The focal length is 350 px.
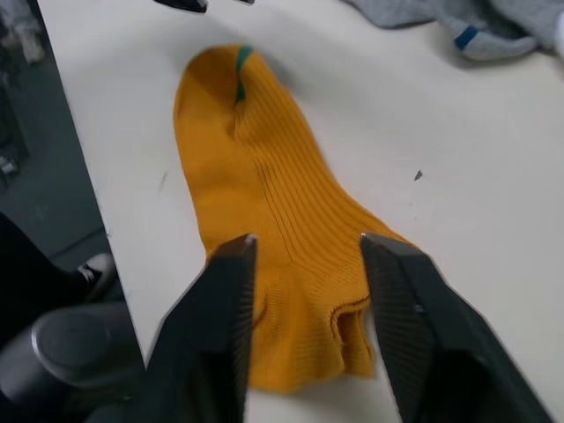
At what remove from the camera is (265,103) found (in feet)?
0.709

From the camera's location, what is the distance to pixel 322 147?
0.205 metres

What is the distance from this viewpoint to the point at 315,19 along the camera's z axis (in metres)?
0.284

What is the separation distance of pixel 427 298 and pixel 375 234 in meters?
0.036

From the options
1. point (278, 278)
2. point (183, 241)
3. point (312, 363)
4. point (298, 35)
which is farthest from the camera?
point (298, 35)

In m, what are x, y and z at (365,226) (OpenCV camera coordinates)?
(0.039, 0.008, 0.163)

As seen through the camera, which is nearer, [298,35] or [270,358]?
[270,358]

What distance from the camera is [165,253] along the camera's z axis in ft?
0.604

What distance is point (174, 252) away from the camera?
0.601 ft

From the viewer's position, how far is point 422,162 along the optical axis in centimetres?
18.5

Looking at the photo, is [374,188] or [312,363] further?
[374,188]

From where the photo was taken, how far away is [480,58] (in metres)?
0.212

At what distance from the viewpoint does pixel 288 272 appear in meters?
0.158

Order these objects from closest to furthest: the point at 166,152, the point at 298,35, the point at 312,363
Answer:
the point at 312,363 < the point at 166,152 < the point at 298,35

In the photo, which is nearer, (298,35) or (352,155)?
(352,155)

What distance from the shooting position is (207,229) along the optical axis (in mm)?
181

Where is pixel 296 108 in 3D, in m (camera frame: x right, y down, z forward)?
(0.008, -0.062, 0.211)

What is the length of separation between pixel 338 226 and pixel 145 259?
10.4 cm

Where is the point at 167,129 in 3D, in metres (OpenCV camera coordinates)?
(-0.081, -0.057, 0.241)

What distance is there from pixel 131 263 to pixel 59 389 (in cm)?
18.6

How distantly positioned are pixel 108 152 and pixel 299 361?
19.4 cm

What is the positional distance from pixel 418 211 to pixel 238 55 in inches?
5.91

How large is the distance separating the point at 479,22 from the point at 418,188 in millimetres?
137
